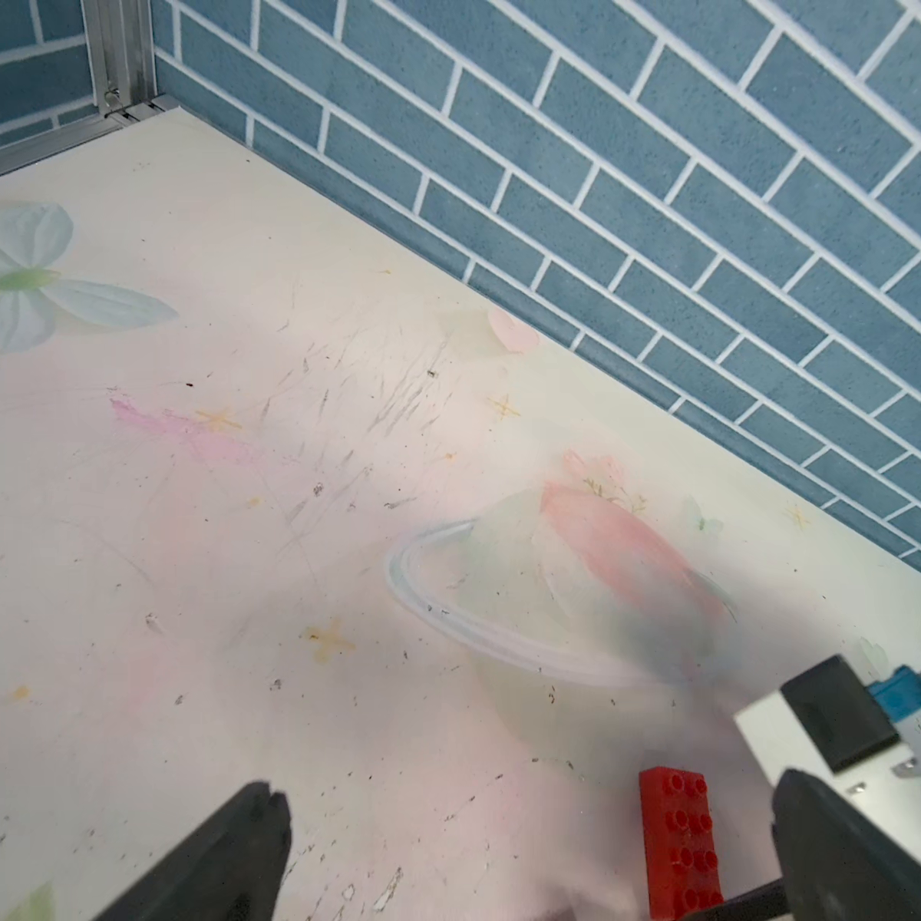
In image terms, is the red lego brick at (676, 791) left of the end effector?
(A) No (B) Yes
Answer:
A
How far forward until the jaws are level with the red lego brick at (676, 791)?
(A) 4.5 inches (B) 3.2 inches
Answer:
A
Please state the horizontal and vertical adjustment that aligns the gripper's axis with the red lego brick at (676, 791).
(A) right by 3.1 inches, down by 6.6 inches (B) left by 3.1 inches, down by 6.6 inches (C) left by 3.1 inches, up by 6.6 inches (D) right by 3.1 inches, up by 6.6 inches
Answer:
A
